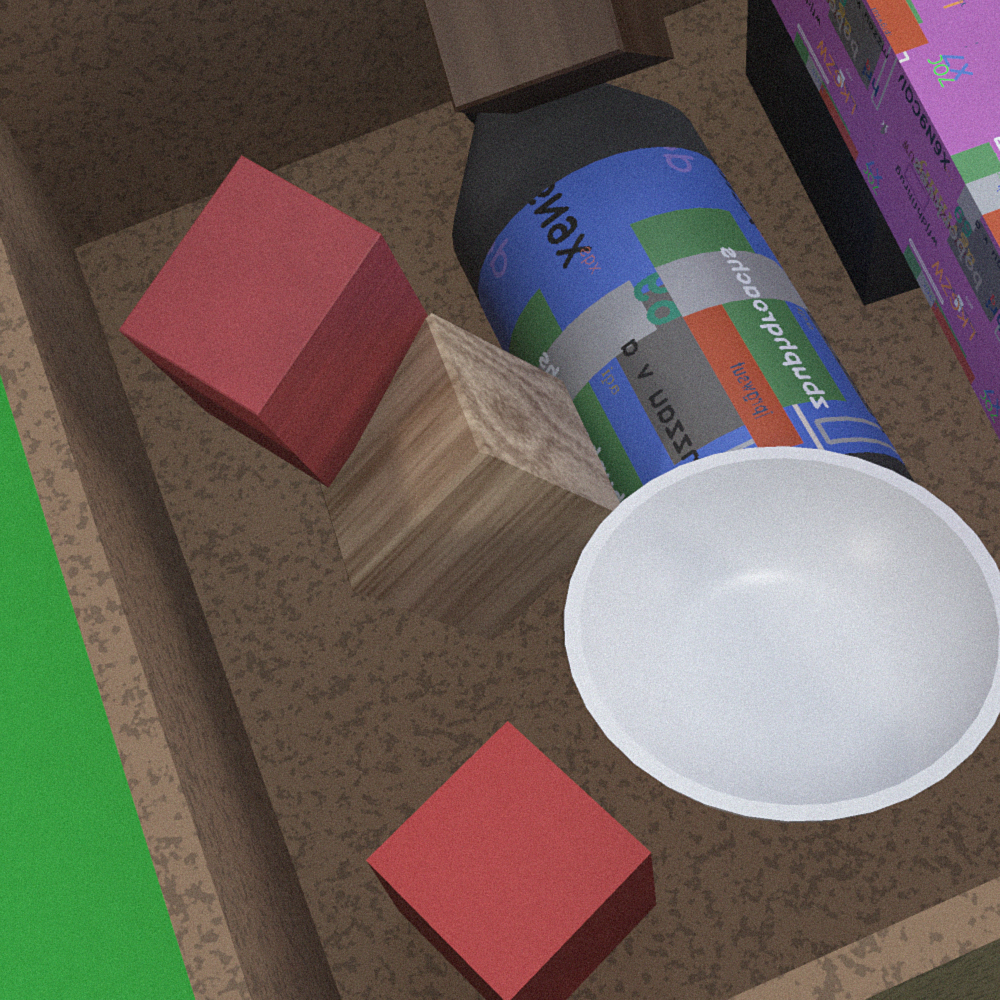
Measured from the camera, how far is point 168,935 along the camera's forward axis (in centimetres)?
38.7

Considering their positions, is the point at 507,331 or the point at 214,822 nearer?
the point at 214,822

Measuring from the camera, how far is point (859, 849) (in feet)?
1.234

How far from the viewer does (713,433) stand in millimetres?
353

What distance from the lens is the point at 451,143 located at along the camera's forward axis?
48.4 cm

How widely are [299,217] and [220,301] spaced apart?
0.022 m

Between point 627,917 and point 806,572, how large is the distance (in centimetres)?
8.6

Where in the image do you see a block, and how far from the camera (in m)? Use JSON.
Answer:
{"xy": [517, 874], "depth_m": 0.340}

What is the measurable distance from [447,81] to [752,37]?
0.422 feet

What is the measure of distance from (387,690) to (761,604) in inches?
4.35

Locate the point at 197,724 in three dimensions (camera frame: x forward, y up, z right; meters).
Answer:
(0.326, -0.044, -0.059)

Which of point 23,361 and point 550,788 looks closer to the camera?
point 23,361

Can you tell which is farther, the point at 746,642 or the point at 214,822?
the point at 746,642

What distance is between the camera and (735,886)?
1.231ft

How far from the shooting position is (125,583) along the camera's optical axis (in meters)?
0.308

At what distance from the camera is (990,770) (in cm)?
38.1

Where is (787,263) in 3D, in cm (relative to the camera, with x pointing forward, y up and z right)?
(45.2, 6.4, 7.7)

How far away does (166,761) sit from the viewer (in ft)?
0.913
